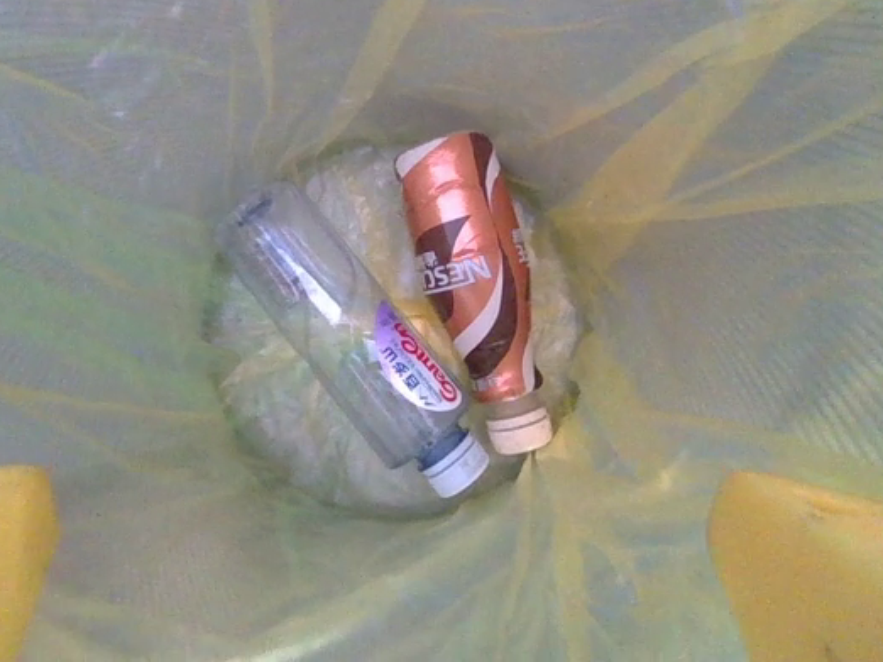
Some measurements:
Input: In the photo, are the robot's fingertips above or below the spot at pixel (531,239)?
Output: In the photo, the robot's fingertips are below the spot at pixel (531,239).
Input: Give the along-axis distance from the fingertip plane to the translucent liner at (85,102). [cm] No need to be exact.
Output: Approximately 15 cm.
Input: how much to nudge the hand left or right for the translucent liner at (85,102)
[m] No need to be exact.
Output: Roughly 0.10 m left.
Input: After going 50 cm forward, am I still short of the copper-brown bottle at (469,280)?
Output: No
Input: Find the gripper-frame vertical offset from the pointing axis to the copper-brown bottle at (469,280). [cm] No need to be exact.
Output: Go 9 cm down.
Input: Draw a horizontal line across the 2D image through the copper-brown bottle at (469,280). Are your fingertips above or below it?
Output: The fingertips appear below the copper-brown bottle at (469,280) in the 2D image.
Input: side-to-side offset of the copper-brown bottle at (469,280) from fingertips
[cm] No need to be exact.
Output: Estimate: 4 cm right.
